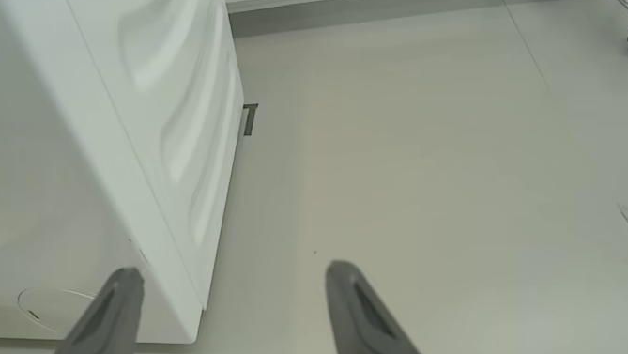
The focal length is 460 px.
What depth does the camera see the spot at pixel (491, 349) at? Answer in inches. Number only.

18.2

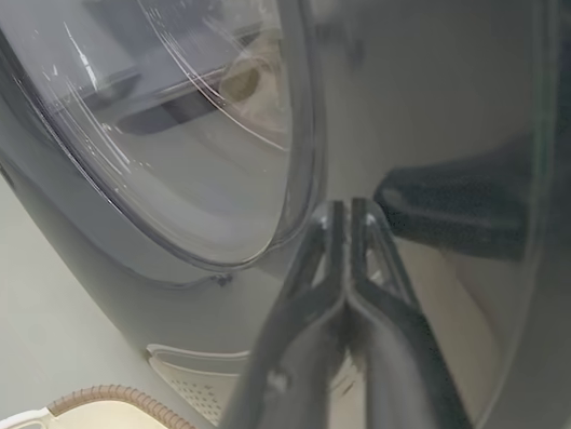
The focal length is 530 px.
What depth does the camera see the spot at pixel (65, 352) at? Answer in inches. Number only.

28.4

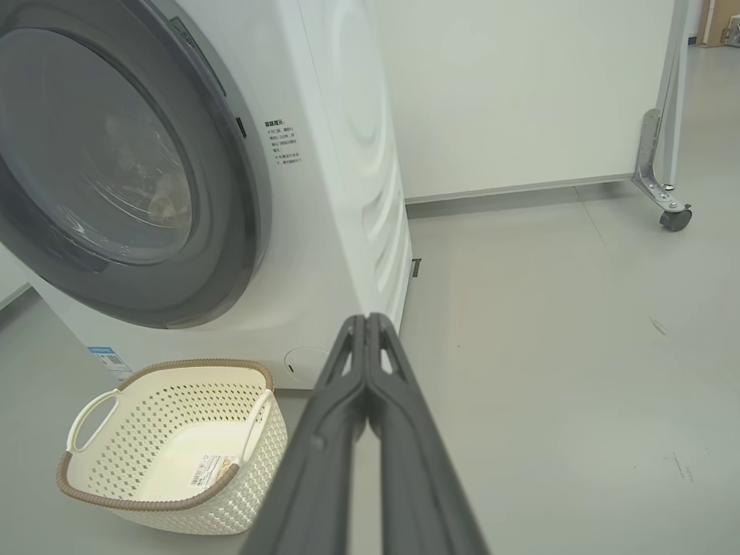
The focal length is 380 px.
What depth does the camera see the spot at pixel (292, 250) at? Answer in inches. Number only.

19.2

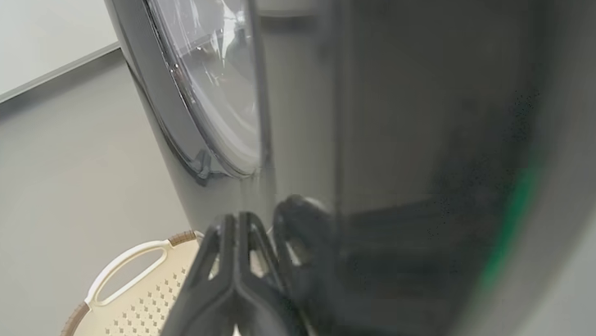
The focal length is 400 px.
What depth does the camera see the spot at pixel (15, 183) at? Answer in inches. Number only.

31.4

